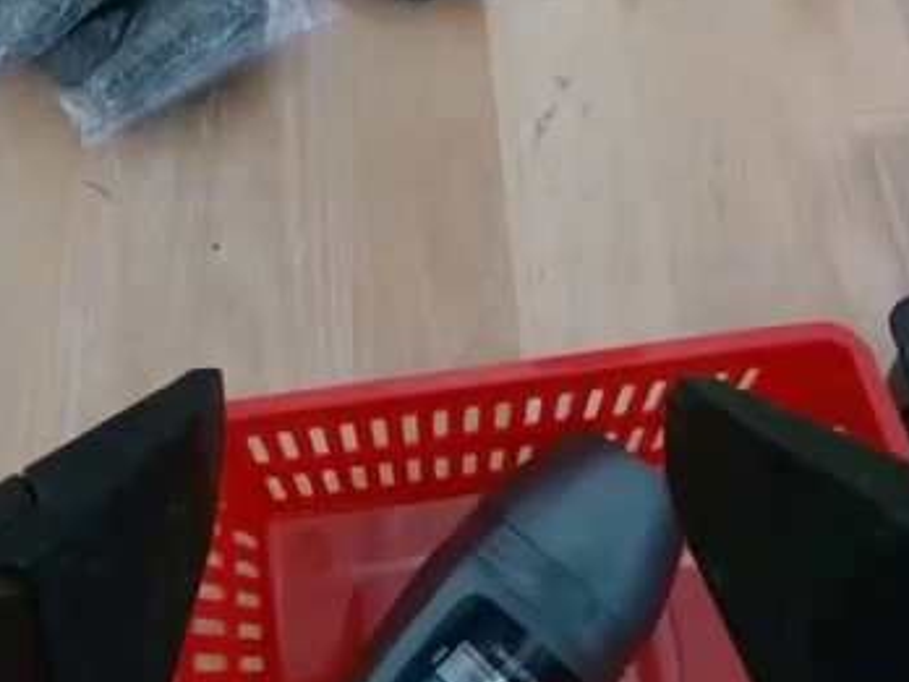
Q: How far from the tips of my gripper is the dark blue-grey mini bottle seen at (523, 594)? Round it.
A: 8 cm.
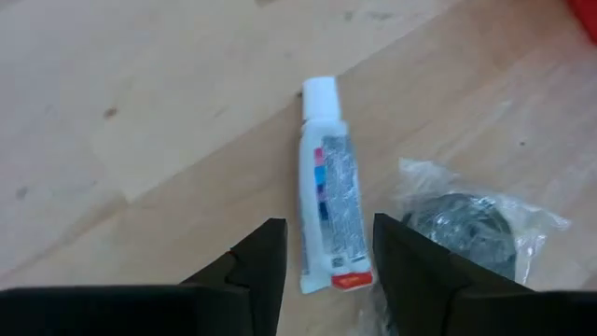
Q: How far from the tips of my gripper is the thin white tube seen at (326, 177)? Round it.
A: 3 cm.
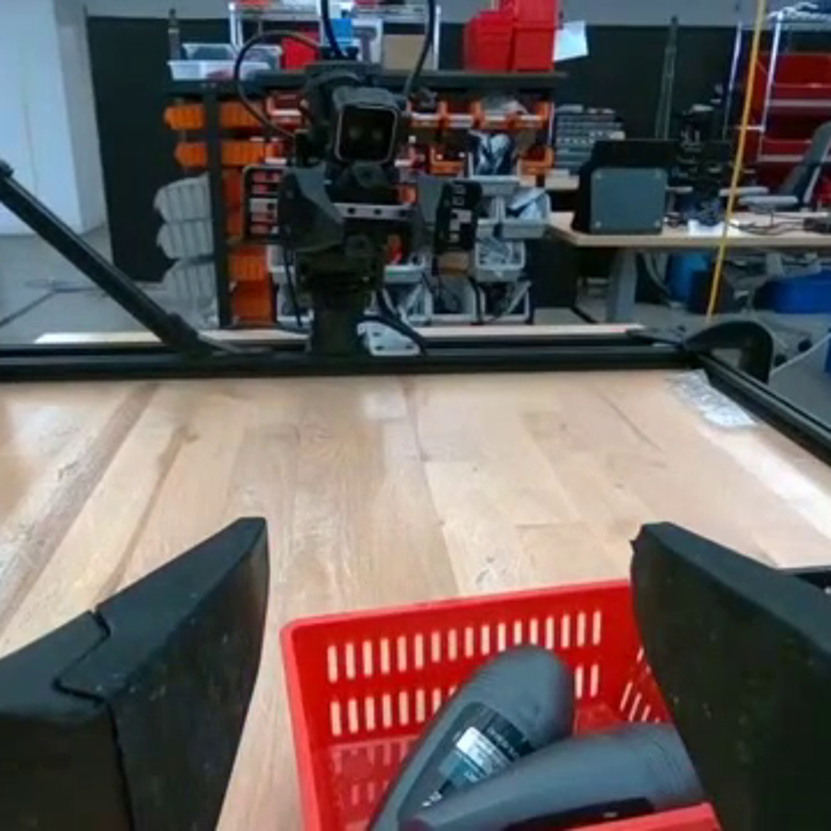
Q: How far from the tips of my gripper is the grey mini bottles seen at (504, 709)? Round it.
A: 17 cm.
